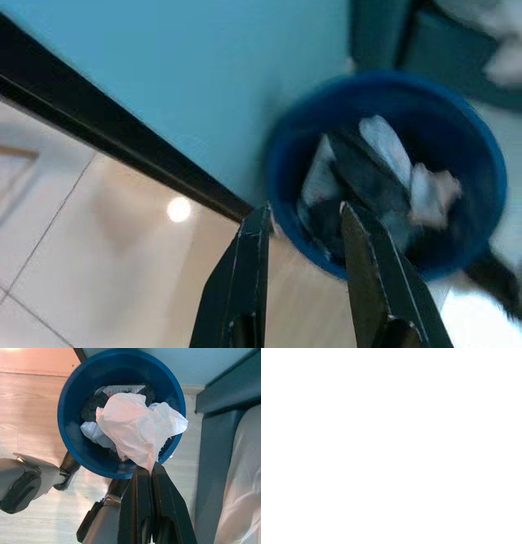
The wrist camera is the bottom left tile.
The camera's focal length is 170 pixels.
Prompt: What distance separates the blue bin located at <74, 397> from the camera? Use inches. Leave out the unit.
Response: 16.2

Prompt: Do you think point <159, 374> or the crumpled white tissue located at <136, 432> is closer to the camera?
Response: crumpled white tissue located at <136, 432>

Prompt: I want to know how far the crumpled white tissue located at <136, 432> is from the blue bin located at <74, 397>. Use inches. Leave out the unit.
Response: 14.3

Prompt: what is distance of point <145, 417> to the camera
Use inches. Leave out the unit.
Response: 4.1

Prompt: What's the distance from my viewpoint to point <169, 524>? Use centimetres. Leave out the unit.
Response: 6.3

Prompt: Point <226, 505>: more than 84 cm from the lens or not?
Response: no

